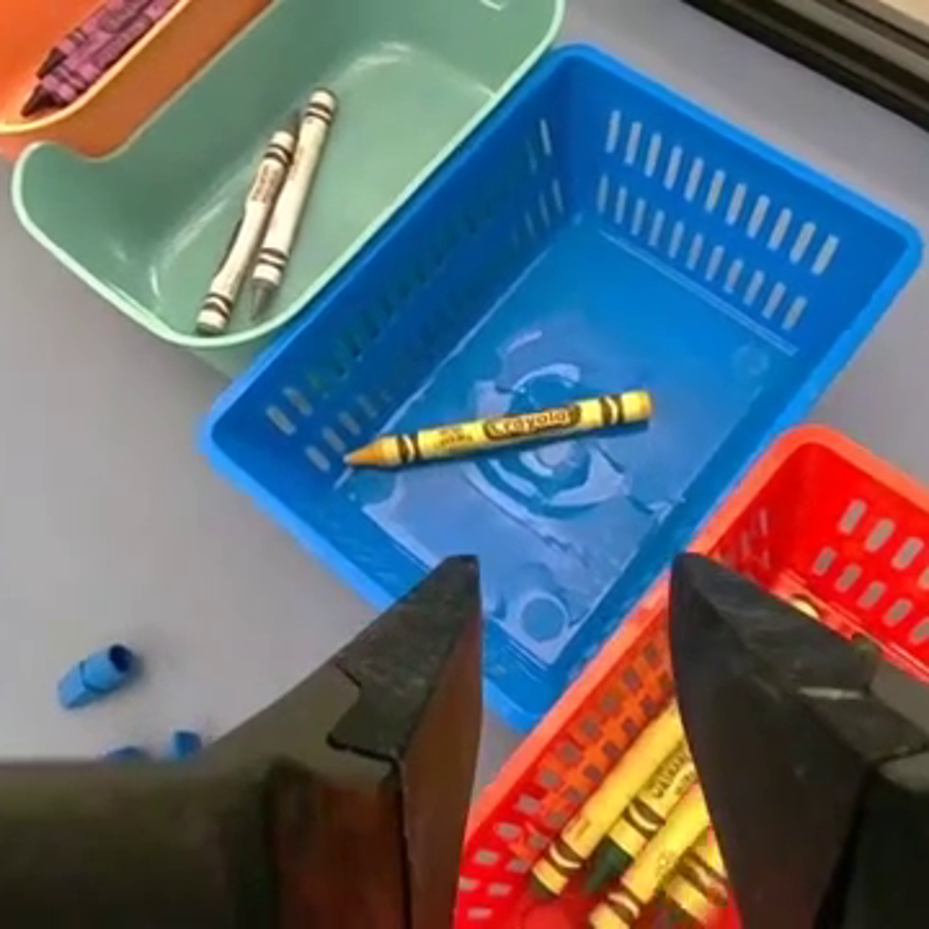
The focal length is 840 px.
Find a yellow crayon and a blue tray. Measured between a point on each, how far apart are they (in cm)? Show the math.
Yellow crayon: pixel (452, 439), depth ≈ 24.9 cm
Blue tray: pixel (623, 254), depth ≈ 27.2 cm
Gap in the image plane ≈ 8.1 cm
Depth gap = 27.2 - 24.9 = 2.3 cm
Straight-line distance = √(gap in the image plane² + depth gap²) = √(8.1² + 2.3²) = 8.4 cm
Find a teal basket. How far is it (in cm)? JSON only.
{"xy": [130, 215], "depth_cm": 27.3}
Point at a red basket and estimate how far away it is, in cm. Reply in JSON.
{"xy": [829, 527], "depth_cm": 20.3}
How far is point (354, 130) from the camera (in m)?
0.301
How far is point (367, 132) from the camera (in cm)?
30.0
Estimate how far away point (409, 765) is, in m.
0.062
